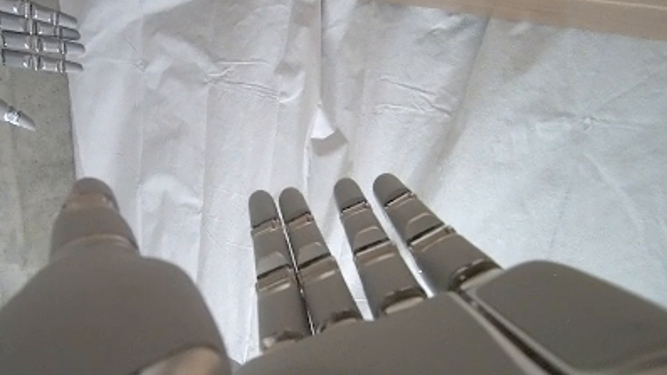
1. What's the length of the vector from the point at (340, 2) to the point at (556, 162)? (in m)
About 0.448 meters
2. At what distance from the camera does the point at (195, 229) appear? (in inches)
About 37.5 inches
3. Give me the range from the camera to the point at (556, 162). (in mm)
About 693 millimeters
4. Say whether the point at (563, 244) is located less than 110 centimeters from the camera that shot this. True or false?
True
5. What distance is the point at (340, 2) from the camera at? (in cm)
About 74.2 centimeters
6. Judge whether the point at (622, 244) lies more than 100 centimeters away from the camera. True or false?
False
